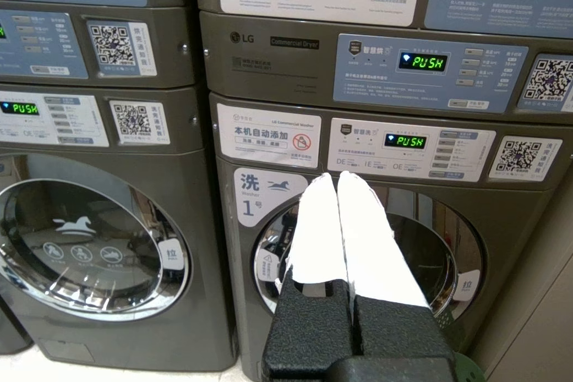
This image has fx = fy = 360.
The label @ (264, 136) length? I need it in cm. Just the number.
19.0
